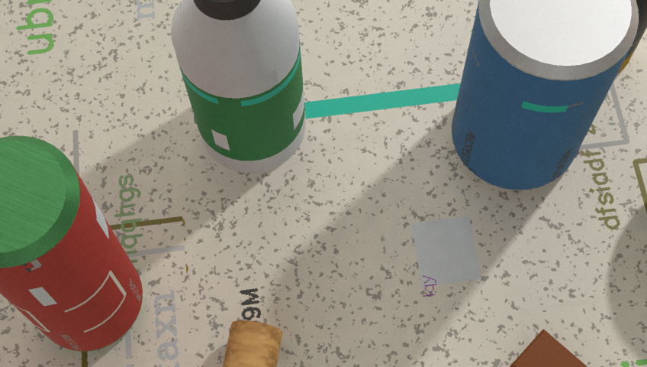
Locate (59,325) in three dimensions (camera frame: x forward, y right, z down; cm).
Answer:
(42.9, -11.5, 6.2)

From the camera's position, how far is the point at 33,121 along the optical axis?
52.6 centimetres

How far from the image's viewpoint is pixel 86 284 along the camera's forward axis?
40.3 cm

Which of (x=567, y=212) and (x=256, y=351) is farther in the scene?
(x=567, y=212)

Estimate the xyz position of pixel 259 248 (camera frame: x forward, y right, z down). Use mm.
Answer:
(495, -32, 32)

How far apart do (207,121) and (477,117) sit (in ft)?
0.418

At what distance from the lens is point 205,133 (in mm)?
489

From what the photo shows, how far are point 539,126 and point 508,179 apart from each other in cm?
6.0

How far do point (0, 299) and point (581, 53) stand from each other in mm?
300

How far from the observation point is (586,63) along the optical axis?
0.395 meters

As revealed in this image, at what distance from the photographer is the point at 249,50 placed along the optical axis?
41.7 centimetres

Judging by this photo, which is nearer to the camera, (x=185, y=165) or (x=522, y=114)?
(x=522, y=114)

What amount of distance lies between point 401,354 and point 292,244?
0.077 meters

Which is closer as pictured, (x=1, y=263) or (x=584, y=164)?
(x=1, y=263)

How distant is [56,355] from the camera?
0.475 m

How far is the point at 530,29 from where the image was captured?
40.1 centimetres

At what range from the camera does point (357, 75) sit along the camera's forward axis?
534 mm
